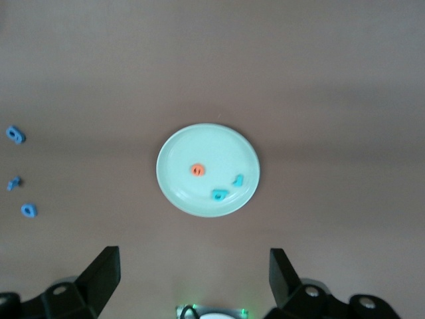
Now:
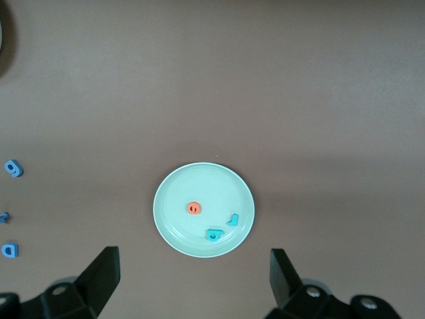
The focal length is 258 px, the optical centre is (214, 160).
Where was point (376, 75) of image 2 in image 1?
[408, 13]
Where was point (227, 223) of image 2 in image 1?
[232, 184]
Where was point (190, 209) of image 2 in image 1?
[194, 171]
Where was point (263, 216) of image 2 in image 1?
[269, 176]
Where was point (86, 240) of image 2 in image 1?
[96, 201]
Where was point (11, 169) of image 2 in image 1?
[13, 135]
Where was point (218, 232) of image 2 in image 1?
[223, 192]
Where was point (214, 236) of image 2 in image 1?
[219, 197]
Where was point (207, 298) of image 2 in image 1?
[215, 252]
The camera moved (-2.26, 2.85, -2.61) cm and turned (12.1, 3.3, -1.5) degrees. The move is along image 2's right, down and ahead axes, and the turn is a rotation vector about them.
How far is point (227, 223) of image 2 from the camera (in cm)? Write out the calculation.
In image 1: (232, 184)
Lens distortion: small
With the camera's turn undone = (232, 184) rotated by (-12.1, -3.3, 1.5) degrees = (216, 241)
Shift in y = 241 - 223 = 18 px
Pixels from centre = 241 - 160 = 81 px
Depth = (focal length · move down - pixels from centre · move ahead) / shift = (258 · 2.85 - 81 · (-2.61)) / 18 = (735.3 - (-211.41)) / 18 = 946.71 / 18 = 52.6 cm
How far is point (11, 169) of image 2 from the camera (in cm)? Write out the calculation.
In image 1: (13, 135)
Lens distortion: small
With the camera's turn undone = (13, 135) rotated by (-12.1, -3.3, 1.5) degrees = (-12, 184)
Shift in x = -12 - 11 = -23 px
Pixels from centre = -12 - 214 = -226 px
Depth = (focal length · move right - pixels from centre · move ahead) / shift = (258 · (-2.26) - (-226) · (-2.61)) / (-23) = (-583.08 - 589.86) / (-23) = -1172.94 / (-23) = 51.0 cm
